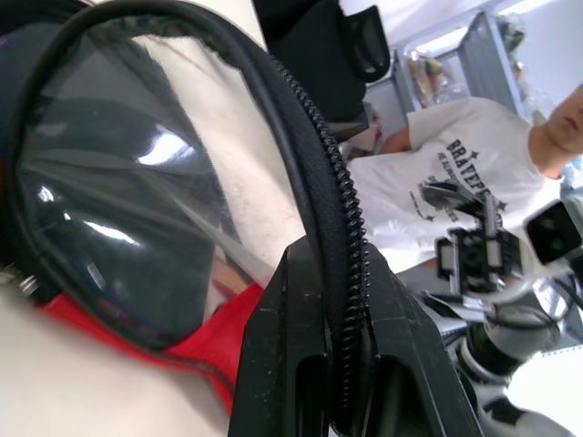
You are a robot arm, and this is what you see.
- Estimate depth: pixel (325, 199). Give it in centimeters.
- 6.0cm.
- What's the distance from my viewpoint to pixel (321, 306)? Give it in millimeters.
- 64mm.
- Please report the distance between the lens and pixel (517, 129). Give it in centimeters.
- 97.2cm.
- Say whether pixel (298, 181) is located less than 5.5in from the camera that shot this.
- Yes.
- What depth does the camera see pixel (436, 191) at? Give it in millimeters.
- 282mm.
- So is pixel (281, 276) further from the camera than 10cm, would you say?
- No.
